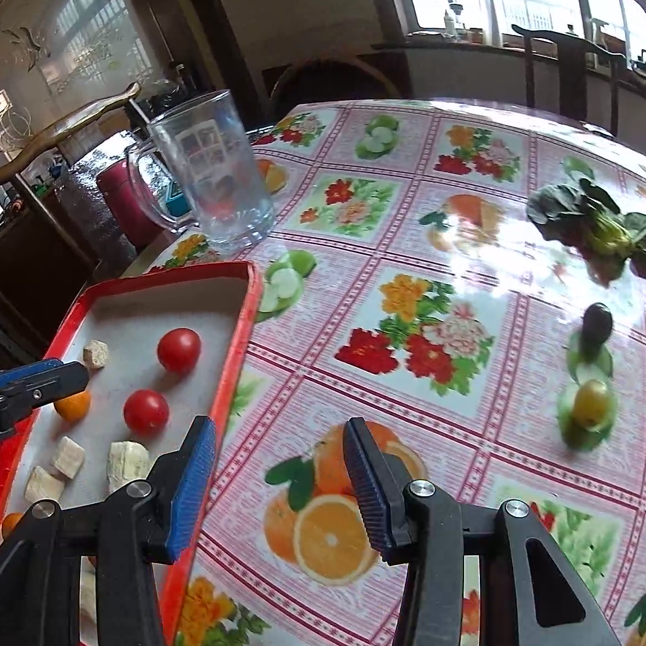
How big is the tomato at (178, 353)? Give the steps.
Actual size: about 3.2 cm
Edge pixels: (178, 328), (178, 373)
Size in pixels = 373 - 328 = 45 px
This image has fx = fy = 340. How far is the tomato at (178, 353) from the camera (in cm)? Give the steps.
Distance = focal length * actual size / size in pixels = 340 * 3.2 / 45 = 24.2 cm
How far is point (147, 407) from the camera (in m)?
0.201
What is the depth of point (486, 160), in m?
0.273
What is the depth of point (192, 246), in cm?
36.5
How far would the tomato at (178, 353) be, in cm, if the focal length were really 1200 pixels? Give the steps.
Distance = focal length * actual size / size in pixels = 1200 * 3.2 / 45 = 85.3 cm
